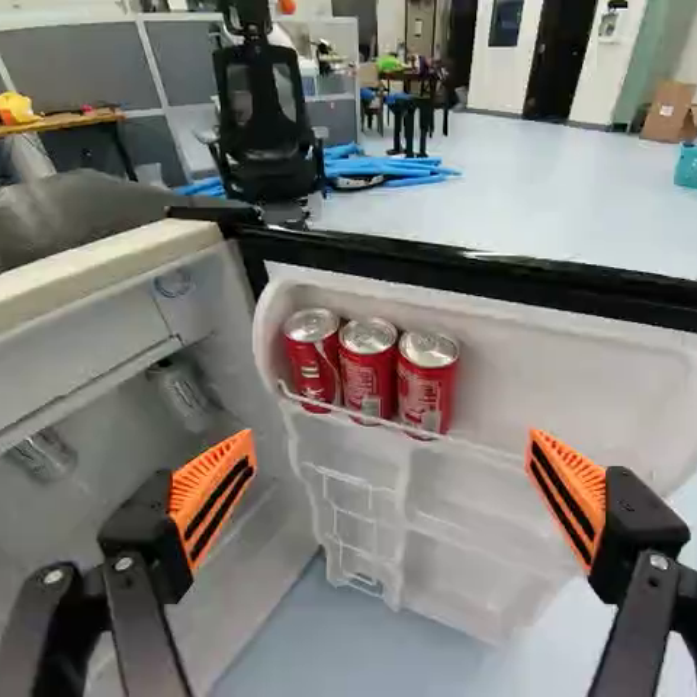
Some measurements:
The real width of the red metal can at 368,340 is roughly 0.05m.
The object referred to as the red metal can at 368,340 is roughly 0.10m long.
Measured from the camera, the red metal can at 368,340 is 0.31m away.
